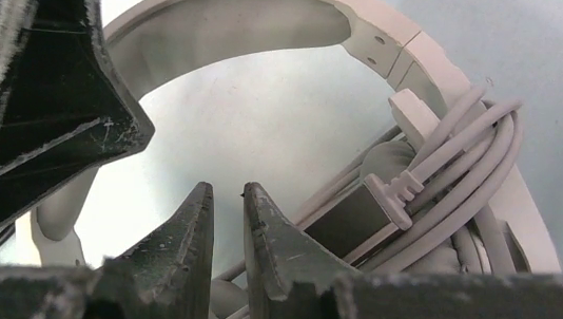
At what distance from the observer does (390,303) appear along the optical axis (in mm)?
34

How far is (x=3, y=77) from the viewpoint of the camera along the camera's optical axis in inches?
3.04

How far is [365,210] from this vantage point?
5.13 inches

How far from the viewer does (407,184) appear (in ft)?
0.421

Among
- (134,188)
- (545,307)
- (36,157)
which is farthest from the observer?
(134,188)

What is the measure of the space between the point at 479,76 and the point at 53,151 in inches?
7.26

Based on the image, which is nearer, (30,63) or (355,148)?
(30,63)

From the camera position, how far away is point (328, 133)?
229 millimetres

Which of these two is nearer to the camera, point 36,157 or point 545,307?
point 545,307

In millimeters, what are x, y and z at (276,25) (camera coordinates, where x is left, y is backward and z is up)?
(2, -171, 51)

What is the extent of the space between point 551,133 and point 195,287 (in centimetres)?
18.4

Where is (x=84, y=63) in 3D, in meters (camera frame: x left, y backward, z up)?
(0.049, -0.107, 0.024)

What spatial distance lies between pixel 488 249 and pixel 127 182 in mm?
188

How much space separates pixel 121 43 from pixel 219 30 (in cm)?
3.8

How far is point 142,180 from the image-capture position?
249 millimetres

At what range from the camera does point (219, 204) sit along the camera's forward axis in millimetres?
237

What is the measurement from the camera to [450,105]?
143mm

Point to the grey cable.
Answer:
(453,191)
